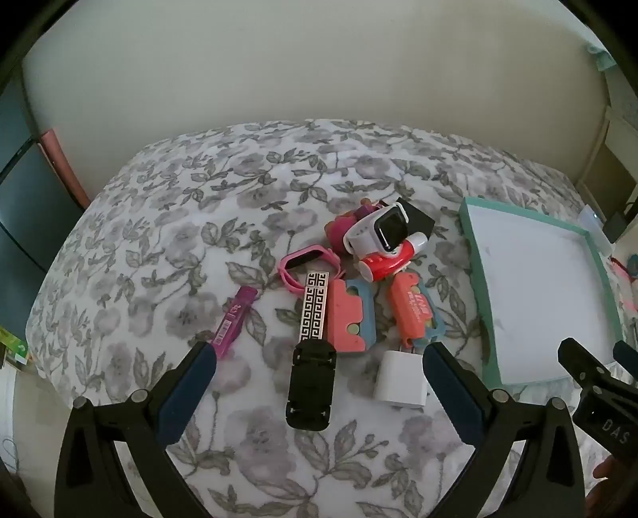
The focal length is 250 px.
camera to the black folding stand at x=311, y=386 longer than camera to the floral-print bed cover at x=199, y=199?
(1) No
(2) Yes
(1)
camera to the red-and-white toy at x=388, y=262 longer than camera to the surface at x=309, y=180?
(1) Yes
(2) No
(2)
camera to the surface at x=291, y=275 longer than camera to the surface at x=287, y=454?
(1) No
(2) Yes
(2)
camera to the surface at x=268, y=345 longer than camera to the surface at x=339, y=472?
(1) Yes
(2) No
(1)
From the red-and-white toy at x=388, y=262, how far is the black folding stand at x=311, y=386?
(1) 17.6 centimeters
(2) 12.1 centimeters
(3) 5.7 centimeters
(4) 8.3 centimeters
(2)
